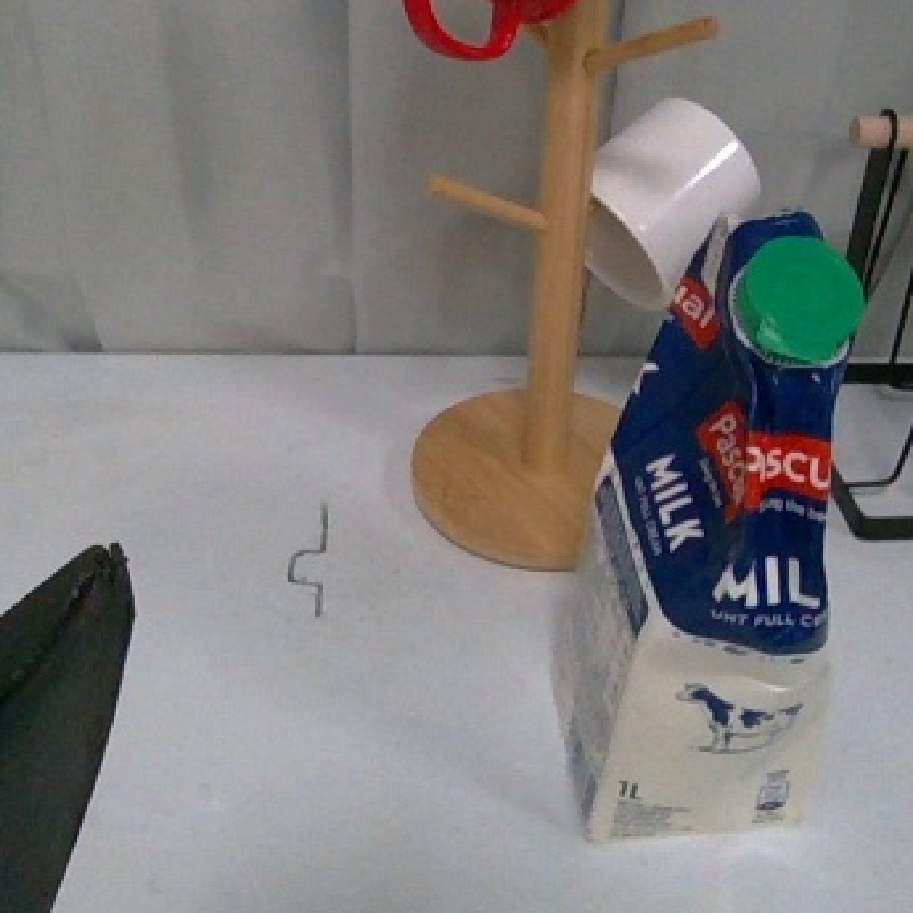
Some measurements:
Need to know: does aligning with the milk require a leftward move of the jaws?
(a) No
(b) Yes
(a)
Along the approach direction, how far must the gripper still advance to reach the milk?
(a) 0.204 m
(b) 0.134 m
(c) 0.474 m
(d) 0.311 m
(b)
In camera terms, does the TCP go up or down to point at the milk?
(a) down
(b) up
(a)
